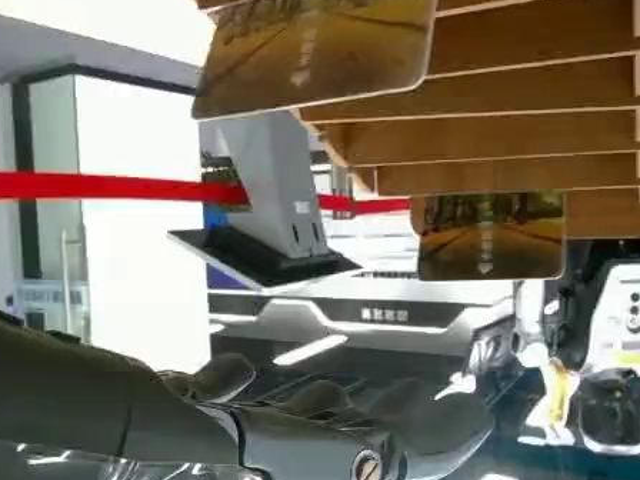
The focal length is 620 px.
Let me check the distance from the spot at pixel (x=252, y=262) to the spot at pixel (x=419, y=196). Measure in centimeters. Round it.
Roughly 117 centimeters
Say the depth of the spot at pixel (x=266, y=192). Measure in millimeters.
Roughly 1478 millimeters
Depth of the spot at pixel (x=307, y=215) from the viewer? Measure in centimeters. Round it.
Roughly 154 centimeters
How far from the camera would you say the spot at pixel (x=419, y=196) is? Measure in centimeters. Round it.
Roughly 25 centimeters
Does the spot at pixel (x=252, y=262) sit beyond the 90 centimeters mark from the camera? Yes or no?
Yes
